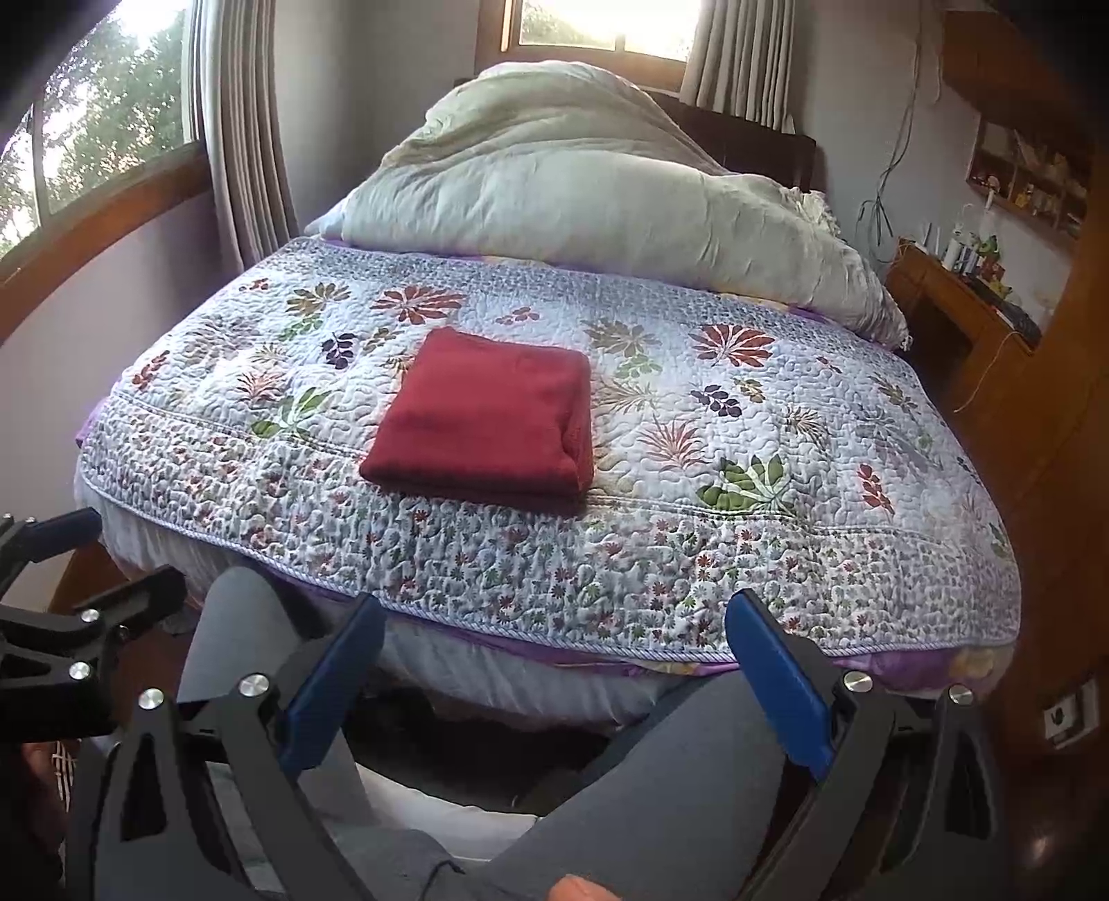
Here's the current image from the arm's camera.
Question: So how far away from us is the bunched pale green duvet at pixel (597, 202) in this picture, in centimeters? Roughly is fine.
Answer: The bunched pale green duvet at pixel (597, 202) sits about 80 centimeters away.

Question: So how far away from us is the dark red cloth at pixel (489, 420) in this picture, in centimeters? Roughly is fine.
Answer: The dark red cloth at pixel (489, 420) sits about 46 centimeters away.

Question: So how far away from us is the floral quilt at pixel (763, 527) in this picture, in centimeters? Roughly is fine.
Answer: The floral quilt at pixel (763, 527) sits about 44 centimeters away.

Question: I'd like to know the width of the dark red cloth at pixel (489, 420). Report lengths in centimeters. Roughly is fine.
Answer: About 24 centimeters, judging by the image.

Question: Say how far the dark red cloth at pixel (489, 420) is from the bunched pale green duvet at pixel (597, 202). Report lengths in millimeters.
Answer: About 667 millimeters, straight-line.

